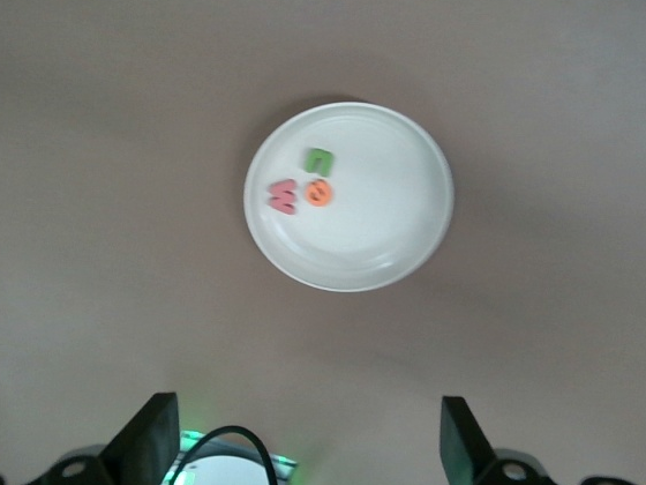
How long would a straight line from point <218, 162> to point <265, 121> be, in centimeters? 6.3 centimeters.
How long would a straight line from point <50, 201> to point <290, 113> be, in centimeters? 26.4 centimeters.
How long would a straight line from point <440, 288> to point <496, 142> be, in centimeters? 17.2 centimeters.
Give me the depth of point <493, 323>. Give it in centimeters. 52.4 centimeters.
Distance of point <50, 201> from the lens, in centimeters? 46.3 centimeters.
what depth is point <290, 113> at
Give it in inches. 16.3 inches.
